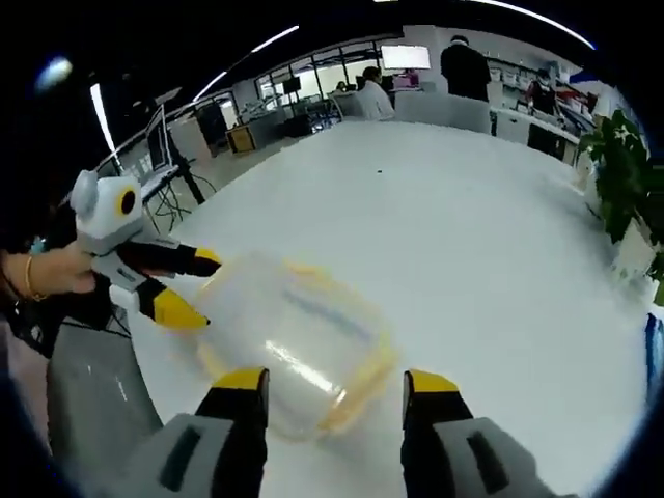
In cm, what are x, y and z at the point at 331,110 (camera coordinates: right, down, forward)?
(-4.9, -353.3, 403.6)

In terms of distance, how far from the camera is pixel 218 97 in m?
3.85

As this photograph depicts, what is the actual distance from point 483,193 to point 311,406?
43.4 centimetres

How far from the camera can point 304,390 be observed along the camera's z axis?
17.8 cm

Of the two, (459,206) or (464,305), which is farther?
(459,206)

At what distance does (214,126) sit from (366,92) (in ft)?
15.88

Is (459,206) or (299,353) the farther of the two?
(459,206)

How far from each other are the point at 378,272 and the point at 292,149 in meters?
0.72

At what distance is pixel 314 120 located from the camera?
4.21 meters

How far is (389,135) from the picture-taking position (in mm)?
672

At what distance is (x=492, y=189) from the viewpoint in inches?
13.07

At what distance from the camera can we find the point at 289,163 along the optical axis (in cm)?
63.1

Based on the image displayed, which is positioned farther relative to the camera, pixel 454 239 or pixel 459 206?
pixel 459 206

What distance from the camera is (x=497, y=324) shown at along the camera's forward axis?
174 mm

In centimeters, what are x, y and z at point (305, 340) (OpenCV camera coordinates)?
(-2.9, 7.6, 21.4)

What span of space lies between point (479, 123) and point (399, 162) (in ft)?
1.94

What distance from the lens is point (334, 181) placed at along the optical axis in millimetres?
454

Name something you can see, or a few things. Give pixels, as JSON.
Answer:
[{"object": "grey chair", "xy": [93, 405]}, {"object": "container", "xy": [291, 332]}]
